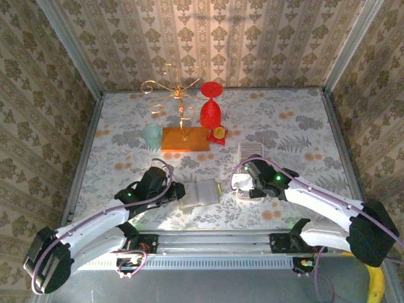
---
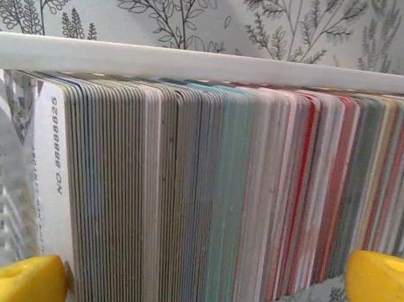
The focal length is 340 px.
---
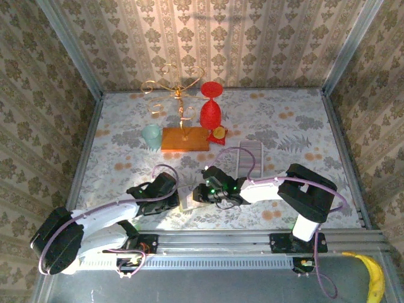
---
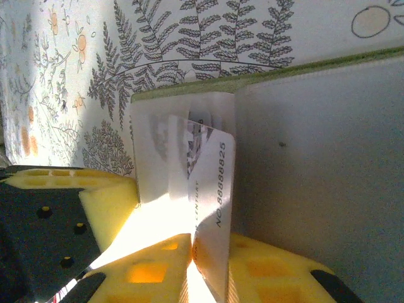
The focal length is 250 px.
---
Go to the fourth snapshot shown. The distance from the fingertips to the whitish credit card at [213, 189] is 3 cm.
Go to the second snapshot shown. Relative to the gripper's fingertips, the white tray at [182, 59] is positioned 1 cm to the left, 5 cm up and 4 cm forward.
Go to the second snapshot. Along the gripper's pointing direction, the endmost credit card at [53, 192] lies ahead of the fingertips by 1 cm.
